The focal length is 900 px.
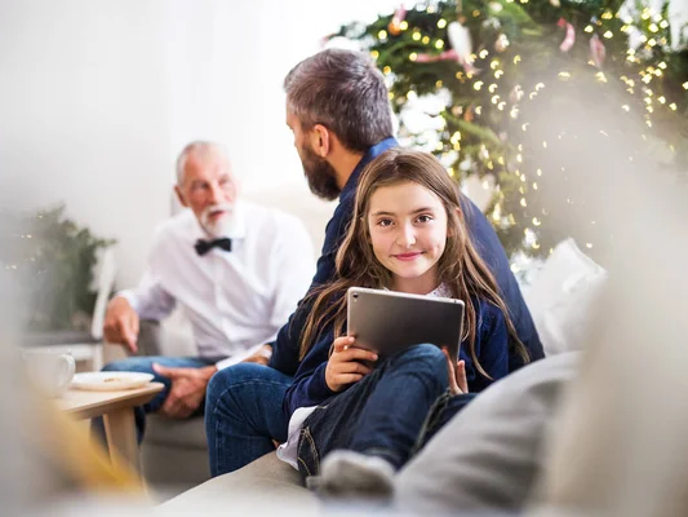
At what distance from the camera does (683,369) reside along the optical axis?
564 millimetres

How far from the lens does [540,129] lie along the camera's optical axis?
1.58 meters

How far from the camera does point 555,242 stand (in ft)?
5.36

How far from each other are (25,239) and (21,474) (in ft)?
4.82

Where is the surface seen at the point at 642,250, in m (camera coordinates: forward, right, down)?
(0.60, 0.20, -0.01)

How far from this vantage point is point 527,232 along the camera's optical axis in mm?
1663

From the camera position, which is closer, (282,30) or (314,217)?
(314,217)

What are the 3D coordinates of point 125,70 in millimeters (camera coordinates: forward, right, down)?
(2501, -608, -524)

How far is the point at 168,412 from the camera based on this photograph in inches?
66.0

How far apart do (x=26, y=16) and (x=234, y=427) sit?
154cm

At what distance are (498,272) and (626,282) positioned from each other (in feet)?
1.30

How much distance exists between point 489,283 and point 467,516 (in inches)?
15.8

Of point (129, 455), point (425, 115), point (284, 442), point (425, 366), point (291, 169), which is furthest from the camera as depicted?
point (291, 169)

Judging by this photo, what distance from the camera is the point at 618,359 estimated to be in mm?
559

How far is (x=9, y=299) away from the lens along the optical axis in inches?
41.0

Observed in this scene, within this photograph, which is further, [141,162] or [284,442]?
[141,162]

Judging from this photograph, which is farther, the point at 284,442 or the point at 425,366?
the point at 284,442

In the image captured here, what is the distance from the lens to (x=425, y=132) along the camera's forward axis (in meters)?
1.71

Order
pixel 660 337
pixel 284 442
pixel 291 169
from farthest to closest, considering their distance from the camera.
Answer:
1. pixel 291 169
2. pixel 284 442
3. pixel 660 337

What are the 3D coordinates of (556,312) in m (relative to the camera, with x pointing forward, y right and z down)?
(1.33, 0.31, 0.08)

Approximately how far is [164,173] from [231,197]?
82cm

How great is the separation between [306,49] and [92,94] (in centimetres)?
65

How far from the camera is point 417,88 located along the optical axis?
180 centimetres
